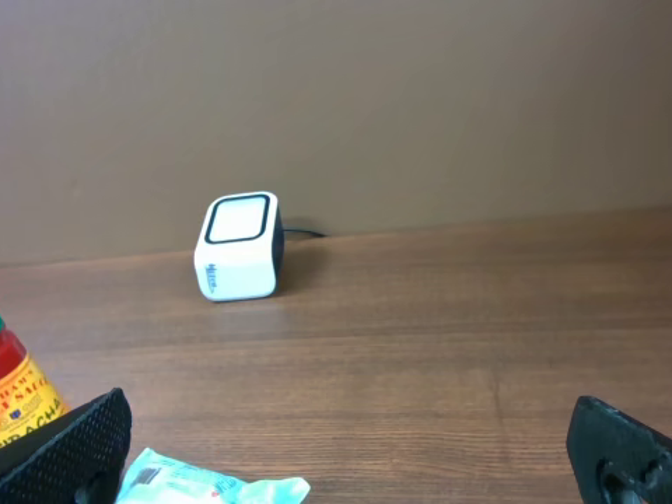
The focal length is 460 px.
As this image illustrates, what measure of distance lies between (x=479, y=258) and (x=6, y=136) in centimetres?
65.1

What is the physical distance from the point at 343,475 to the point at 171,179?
1.572ft

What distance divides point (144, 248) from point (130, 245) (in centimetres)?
2.2

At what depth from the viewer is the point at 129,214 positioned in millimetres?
666

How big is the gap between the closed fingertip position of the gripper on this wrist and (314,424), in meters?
0.262

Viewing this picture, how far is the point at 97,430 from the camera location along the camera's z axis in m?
0.084

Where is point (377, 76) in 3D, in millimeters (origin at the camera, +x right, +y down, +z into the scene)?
(50, -212, 546)

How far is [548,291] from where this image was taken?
445 mm

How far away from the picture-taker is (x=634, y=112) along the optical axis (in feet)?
1.747

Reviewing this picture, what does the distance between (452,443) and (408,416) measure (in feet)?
0.128

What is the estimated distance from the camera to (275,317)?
18.98 inches

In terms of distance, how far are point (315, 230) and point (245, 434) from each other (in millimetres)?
352

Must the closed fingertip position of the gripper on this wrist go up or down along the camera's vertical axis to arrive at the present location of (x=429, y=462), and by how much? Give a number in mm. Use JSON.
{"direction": "down", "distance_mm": 103}

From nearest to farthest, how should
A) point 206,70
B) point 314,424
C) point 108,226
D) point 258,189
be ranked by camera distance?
point 314,424
point 206,70
point 258,189
point 108,226

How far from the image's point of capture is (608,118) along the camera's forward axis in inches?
21.18

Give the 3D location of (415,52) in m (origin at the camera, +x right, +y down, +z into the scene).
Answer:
(0.094, -0.235, 0.529)

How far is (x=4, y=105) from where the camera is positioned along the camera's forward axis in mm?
611

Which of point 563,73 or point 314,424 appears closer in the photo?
point 314,424

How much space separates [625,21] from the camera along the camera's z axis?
0.491m

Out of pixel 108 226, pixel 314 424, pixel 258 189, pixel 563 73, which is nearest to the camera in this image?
pixel 314 424

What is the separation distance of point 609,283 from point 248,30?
48.7cm

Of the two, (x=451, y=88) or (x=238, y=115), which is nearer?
(x=451, y=88)

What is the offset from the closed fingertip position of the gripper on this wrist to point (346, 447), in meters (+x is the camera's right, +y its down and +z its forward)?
(0.005, 0.101, 0.221)

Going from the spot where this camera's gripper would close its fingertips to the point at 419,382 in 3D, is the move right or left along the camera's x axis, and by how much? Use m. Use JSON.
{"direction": "right", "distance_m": 0.064}

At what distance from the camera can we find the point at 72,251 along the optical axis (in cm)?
70.6

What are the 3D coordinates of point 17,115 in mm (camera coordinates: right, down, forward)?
(-426, -183, 615)
